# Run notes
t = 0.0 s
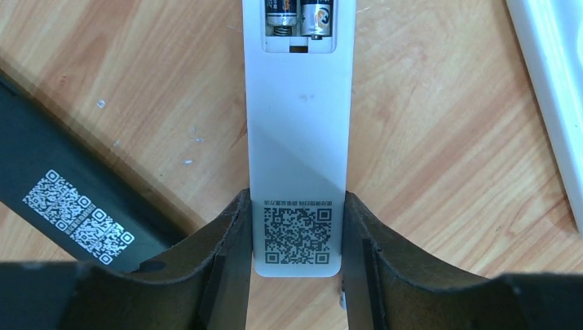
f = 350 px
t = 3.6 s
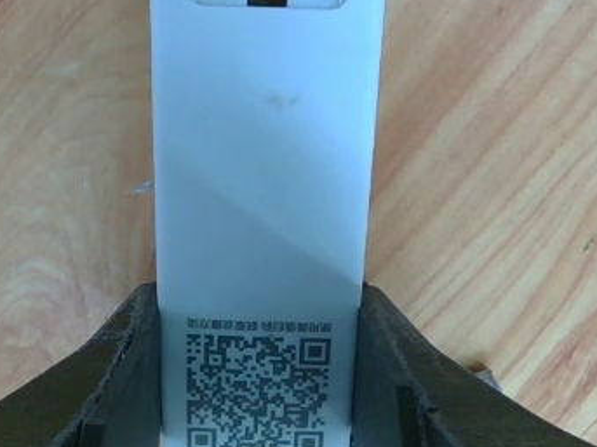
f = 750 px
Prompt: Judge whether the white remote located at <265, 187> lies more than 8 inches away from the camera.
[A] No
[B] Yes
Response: A

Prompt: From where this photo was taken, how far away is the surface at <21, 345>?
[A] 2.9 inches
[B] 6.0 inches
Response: B

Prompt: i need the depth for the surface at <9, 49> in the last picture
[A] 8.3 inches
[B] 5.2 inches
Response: B

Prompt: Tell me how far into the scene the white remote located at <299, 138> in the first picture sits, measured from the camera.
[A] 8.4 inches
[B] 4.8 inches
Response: B

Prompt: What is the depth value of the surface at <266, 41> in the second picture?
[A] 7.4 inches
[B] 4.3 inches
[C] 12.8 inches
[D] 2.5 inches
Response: B

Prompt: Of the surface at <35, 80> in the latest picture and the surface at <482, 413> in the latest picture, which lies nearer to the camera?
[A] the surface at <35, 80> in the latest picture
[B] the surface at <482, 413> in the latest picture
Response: B

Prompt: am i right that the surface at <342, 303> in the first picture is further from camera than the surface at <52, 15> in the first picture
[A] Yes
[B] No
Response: A

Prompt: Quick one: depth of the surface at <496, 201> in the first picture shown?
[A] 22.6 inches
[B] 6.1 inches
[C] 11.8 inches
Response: B

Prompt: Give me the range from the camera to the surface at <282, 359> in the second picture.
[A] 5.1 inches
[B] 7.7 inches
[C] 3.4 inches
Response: A

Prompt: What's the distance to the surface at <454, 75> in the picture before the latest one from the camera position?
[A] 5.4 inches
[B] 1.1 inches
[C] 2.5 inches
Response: A

